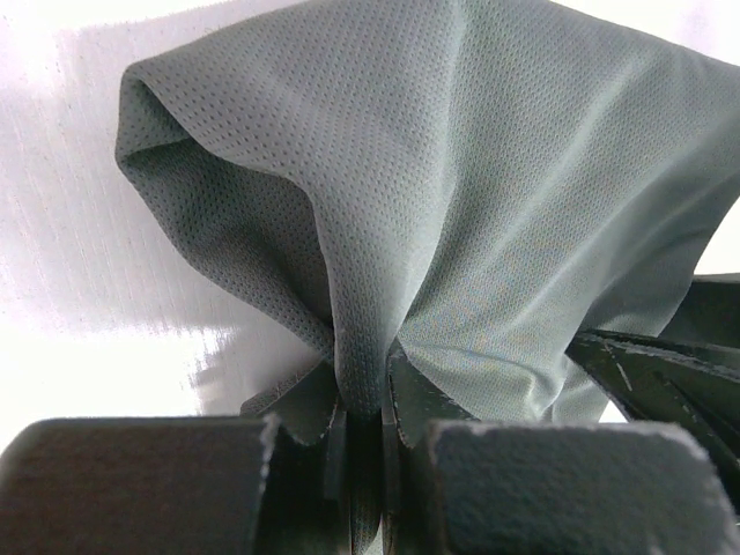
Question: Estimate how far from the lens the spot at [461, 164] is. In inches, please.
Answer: 4.9 in

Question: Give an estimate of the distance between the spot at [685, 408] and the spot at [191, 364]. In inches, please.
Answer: 6.4 in

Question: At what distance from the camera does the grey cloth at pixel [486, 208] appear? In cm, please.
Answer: 12.8 cm

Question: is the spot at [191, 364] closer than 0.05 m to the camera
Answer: No

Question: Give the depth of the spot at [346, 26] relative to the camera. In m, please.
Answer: 0.096 m

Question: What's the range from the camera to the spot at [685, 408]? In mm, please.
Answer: 155 mm

